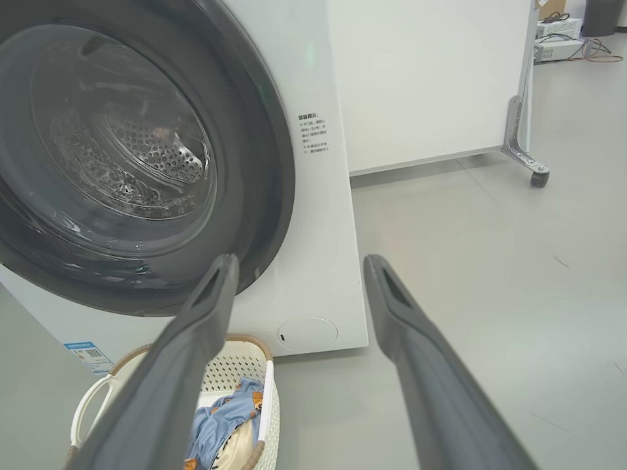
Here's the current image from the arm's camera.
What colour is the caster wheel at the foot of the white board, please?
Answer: Black or dark grey
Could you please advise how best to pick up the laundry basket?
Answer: Grip it firmly by its handle or rim and keep it upright so the clothes don't fall out.
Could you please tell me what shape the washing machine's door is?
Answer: The washing machine's door is round.
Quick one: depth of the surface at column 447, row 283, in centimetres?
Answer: 75.3 cm
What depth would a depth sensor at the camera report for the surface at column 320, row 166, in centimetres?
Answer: 40.5 cm
